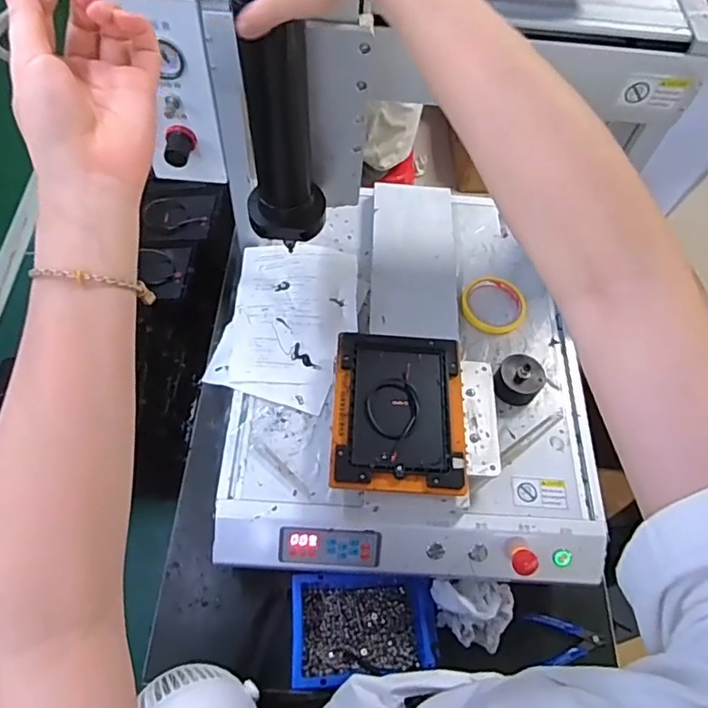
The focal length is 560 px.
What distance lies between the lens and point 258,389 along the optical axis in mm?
728

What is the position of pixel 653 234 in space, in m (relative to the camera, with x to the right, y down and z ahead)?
(0.149, -0.059, 0.278)

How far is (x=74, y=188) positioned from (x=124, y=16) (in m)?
0.105

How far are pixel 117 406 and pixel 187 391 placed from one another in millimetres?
603

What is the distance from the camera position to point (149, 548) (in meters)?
0.846

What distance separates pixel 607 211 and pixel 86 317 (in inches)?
10.58

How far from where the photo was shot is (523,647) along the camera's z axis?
2.500ft

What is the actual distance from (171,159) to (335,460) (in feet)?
1.316

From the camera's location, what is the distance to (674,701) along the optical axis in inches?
9.27

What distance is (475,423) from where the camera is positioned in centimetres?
67.9

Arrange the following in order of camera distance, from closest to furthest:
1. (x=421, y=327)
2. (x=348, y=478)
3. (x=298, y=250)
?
(x=348, y=478)
(x=421, y=327)
(x=298, y=250)

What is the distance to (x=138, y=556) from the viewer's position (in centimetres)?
83.6

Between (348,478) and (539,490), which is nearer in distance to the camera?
(348,478)

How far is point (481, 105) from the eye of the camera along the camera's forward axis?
0.298 meters

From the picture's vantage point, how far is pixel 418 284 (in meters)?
0.806

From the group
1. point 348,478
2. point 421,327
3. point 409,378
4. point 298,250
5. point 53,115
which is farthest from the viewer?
point 298,250

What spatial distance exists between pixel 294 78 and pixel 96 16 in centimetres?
18.6

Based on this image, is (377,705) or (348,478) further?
(348,478)

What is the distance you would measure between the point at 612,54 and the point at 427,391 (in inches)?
15.91

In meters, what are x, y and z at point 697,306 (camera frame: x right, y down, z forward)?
(0.167, -0.023, 0.273)

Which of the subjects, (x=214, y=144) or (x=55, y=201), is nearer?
(x=55, y=201)

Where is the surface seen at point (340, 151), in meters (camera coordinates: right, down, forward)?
(-0.014, -0.209, 0.576)

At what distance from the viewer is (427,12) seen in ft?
0.993
